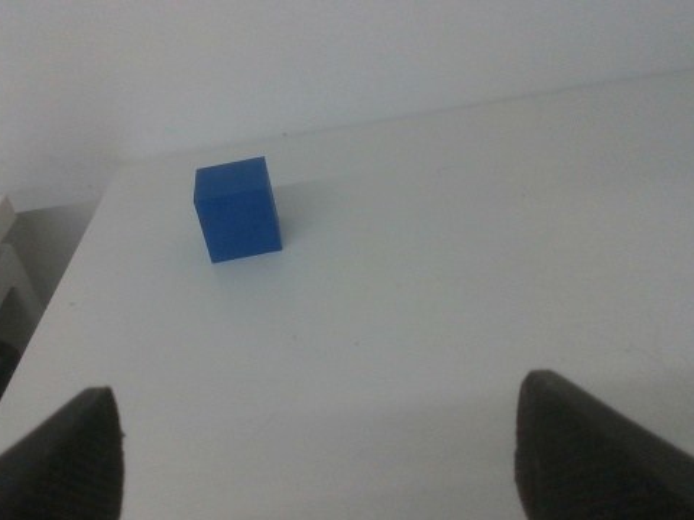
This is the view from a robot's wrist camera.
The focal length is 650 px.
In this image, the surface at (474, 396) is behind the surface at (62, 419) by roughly 214 millimeters.
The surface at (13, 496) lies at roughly 79 millimeters from the camera.
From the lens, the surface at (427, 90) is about 607 millimeters away.
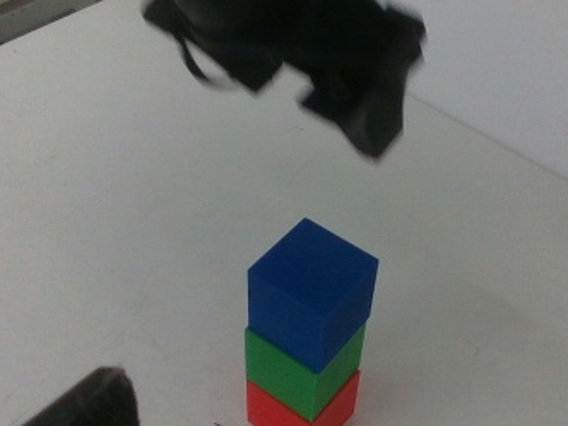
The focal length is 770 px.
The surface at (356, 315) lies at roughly 414 millimeters from the camera.
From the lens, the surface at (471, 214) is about 649 millimeters away.
